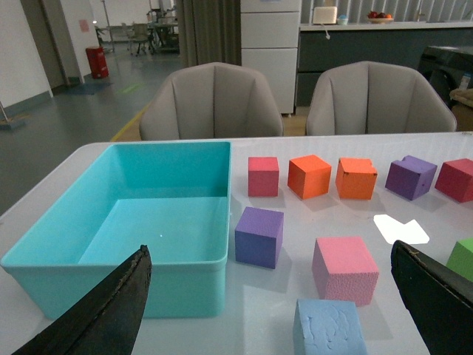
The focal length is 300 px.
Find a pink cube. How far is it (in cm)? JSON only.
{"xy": [263, 168], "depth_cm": 56.0}
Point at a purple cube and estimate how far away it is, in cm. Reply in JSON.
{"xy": [259, 231], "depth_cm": 39.8}
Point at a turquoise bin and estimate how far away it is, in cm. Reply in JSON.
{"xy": [157, 195], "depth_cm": 59.7}
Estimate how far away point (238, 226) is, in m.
0.407
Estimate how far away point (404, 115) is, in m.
1.013
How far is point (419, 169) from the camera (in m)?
0.541
